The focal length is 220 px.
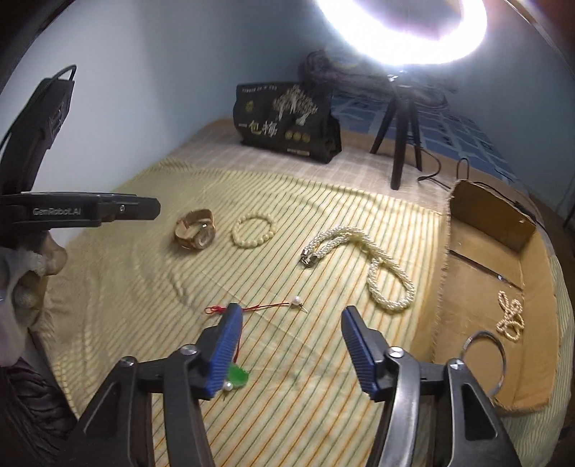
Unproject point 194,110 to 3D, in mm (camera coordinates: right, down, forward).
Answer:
(-277, -407, 510)

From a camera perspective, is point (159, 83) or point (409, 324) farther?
point (159, 83)

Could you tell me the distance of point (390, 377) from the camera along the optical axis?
2.52 inches

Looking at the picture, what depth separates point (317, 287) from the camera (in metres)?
0.217

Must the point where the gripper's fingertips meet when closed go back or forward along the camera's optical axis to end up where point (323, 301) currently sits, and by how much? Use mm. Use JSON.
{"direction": "forward", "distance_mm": 77}

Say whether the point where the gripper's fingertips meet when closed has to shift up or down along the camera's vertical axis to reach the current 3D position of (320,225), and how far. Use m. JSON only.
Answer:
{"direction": "up", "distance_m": 0.066}

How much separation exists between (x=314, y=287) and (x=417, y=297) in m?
0.108

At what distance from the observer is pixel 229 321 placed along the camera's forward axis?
96 mm

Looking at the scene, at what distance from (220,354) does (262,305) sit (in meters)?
0.132

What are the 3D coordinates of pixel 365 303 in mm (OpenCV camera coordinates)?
(73, 51, 200)

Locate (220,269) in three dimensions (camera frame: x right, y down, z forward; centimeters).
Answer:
(-7.8, 2.2, 24.2)

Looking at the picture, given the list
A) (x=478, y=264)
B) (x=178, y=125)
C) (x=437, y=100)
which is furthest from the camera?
(x=437, y=100)

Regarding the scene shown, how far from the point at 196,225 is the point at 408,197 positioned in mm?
324

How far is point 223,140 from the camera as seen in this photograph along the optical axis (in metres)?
0.500

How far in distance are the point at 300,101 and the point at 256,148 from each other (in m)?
0.149

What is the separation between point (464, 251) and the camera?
21.8cm

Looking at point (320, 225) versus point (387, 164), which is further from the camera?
point (387, 164)

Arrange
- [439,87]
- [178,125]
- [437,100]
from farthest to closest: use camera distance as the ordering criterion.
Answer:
[437,100] → [439,87] → [178,125]

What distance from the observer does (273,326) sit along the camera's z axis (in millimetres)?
194

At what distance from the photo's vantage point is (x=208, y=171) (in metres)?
0.378

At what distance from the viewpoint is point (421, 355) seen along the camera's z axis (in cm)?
11.9

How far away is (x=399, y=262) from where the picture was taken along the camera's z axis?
227mm

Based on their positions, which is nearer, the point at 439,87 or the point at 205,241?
the point at 205,241

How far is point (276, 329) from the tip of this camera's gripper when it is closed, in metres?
0.074

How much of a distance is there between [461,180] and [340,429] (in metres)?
0.319

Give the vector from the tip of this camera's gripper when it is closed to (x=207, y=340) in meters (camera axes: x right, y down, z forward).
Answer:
(-0.035, 0.001, -0.047)

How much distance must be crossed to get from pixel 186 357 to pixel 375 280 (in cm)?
18.9
